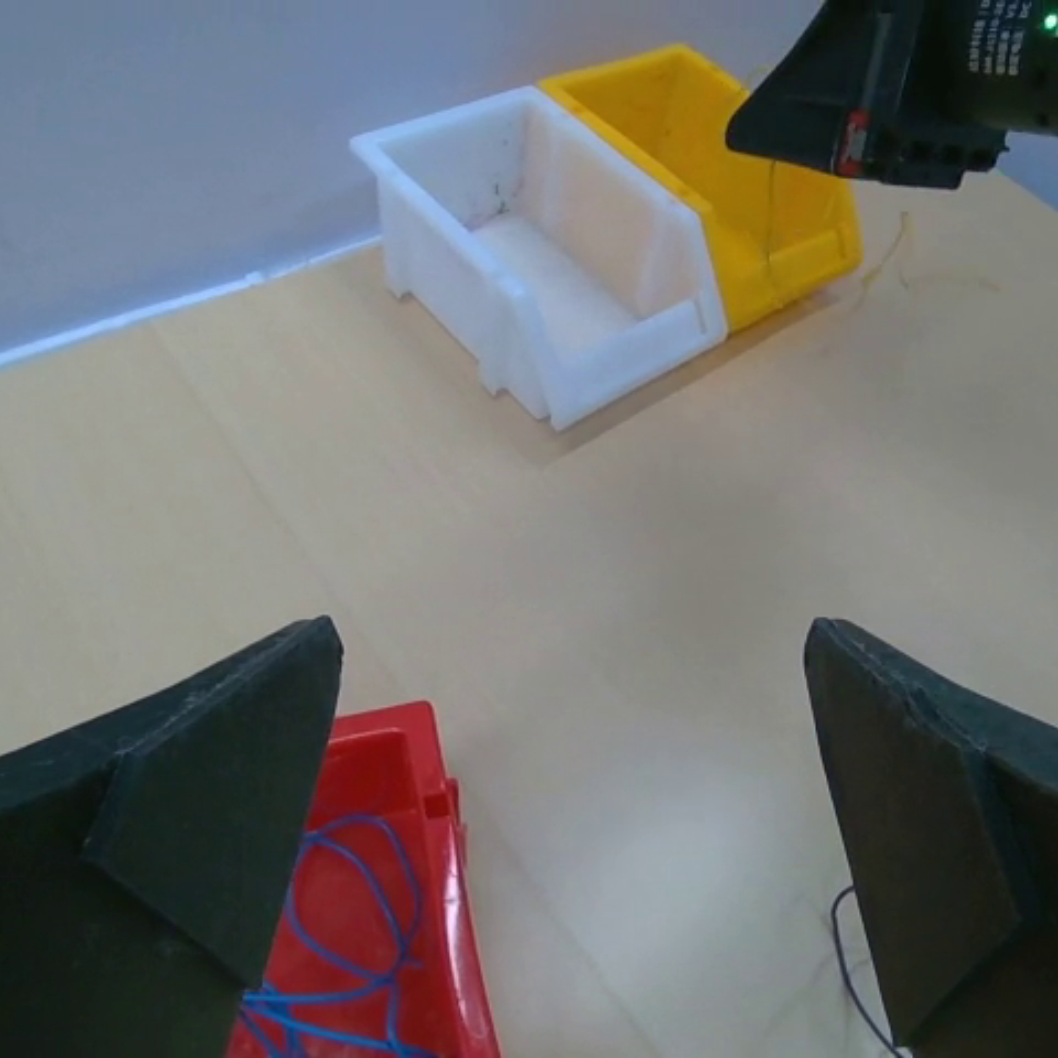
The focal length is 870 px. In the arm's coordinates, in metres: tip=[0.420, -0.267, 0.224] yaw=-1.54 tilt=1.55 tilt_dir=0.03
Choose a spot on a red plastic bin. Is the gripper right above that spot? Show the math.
Red plastic bin: at (382, 770)
Where the gripper would land: (518, 933)
Error right in the picture ~ -0.049 m
Error up in the picture ~ 0.037 m
Picture right, in the arm's axes = (cos(yaw), sin(yaw)) = (cos(-1.54), sin(-1.54)) = (0.031, -1.000)
Picture up, in the arm's axes = (-sin(yaw), cos(yaw)) = (1.000, 0.031)
Move = error right * picture right + error up * picture up = -0.049 * (0.031, -1.000) + 0.037 * (1.000, 0.031) = (0.035, 0.050) m
Goal = tip + move = (0.420, -0.267) + (0.035, 0.050) = (0.455, -0.217) m
Length of the move = sqrt(0.035**2 + 0.050**2) = 0.061 m
Lined up (within 0.02 m)? 0.061 >= 0.02, so no
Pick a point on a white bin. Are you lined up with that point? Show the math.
White bin: at (558, 263)
Where the gripper would land: (518, 933)
Error right in the picture ~ 0.002 m
Error up in the picture ~ 0.370 m
Picture right, in the arm's axes = (cos(yaw), sin(yaw)) = (cos(-1.54), sin(-1.54)) = (0.031, -1.000)
Picture up, in the arm's axes = (-sin(yaw), cos(yaw)) = (1.000, 0.031)
Move = error right * picture right + error up * picture up = 0.002 * (0.031, -1.000) + 0.370 * (1.000, 0.031) = (0.370, 0.009) m
Goal = tip + move = (0.420, -0.267) + (0.370, 0.009) = (0.790, -0.258) m
Length of the move = sqrt(0.370**2 + 0.009**2) = 0.370 m
Lined up (within 0.02 m)? 0.370 >= 0.02, so no
